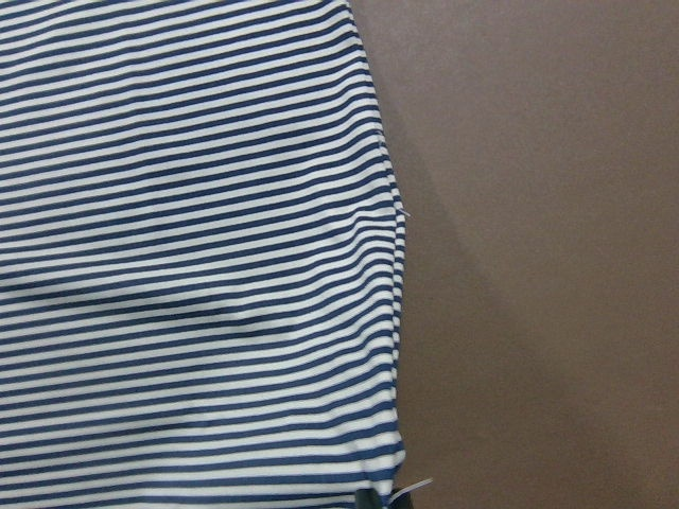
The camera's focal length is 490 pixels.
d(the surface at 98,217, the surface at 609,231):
23 cm
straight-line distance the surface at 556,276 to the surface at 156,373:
18 cm
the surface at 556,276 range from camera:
22 cm
